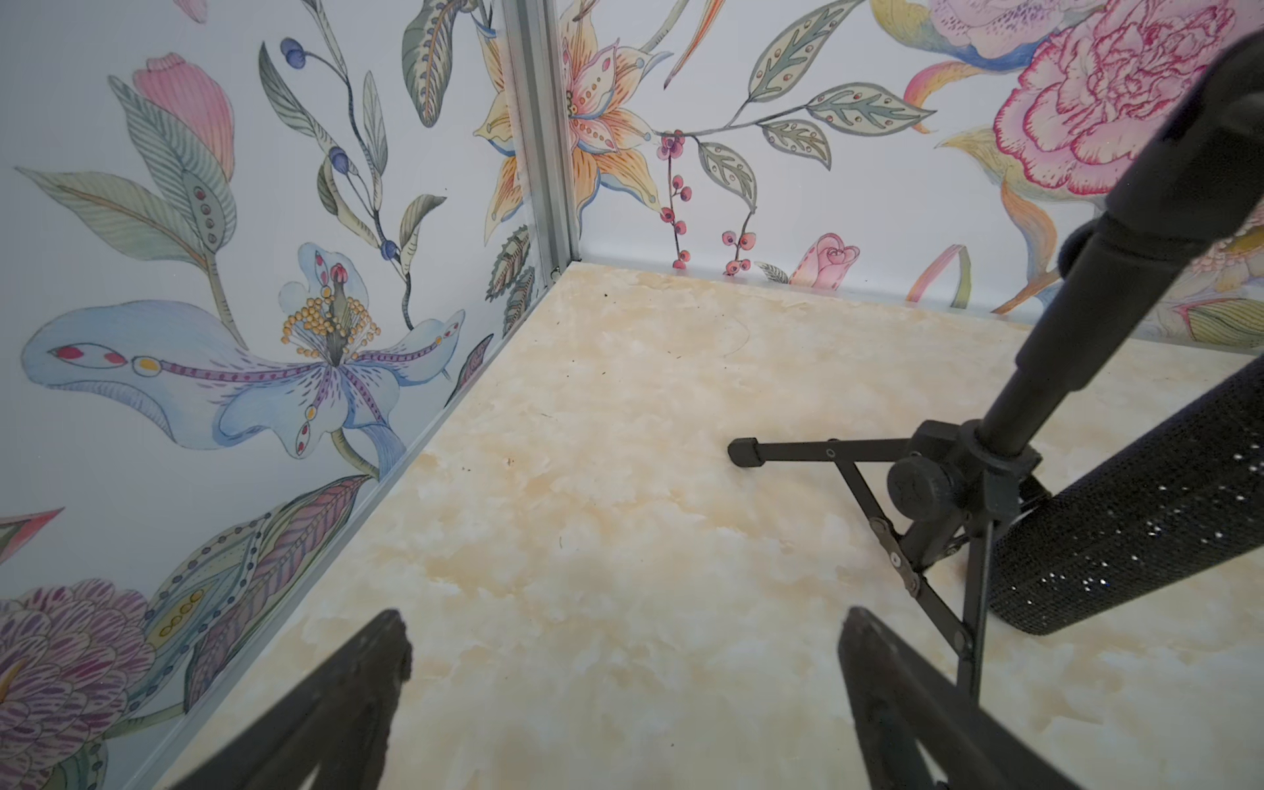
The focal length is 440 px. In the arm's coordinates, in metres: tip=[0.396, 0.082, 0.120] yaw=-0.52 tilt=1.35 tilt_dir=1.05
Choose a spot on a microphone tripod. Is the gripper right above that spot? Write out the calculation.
Microphone tripod: pixel (948, 482)
Going straight down, the gripper lands at: (632, 772)
Error right in the image: about 0.112 m
Error up in the image: about 0.057 m
Image right, in the arm's axes = (cos(yaw), sin(yaw)) = (cos(-0.52), sin(-0.52)) = (0.868, -0.497)
Image up, in the arm's axes = (-sin(yaw), cos(yaw)) = (0.497, 0.868)
Move = error right * image right + error up * image up = 0.112 * (0.868, -0.497) + 0.057 * (0.497, 0.868) = (0.126, -0.006) m
New position = tip + move = (0.396, 0.082) + (0.126, -0.006) = (0.522, 0.076) m
Length of the move = sqrt(0.126^2 + (-0.006)^2) = 0.126 m
Lined up (within 0.02 m)? 0.126 >= 0.02, so no
